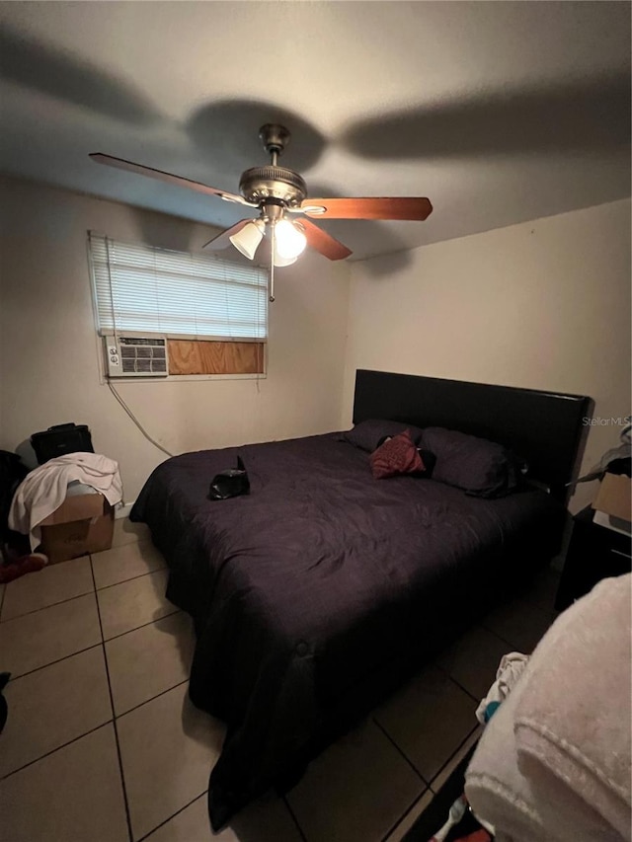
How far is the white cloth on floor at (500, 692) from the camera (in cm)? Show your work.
Opposite edges: (518, 652), (479, 723)
Actual size: about 17.8 cm
Size in pixels = sqrt((518 - 479)^2 + (723 - 652)^2) = 81 px
Focal length: about 340 px
Distance from the camera = focal length * actual size / size in pixels = 340 * 17.8 / 81 = 74.7 cm
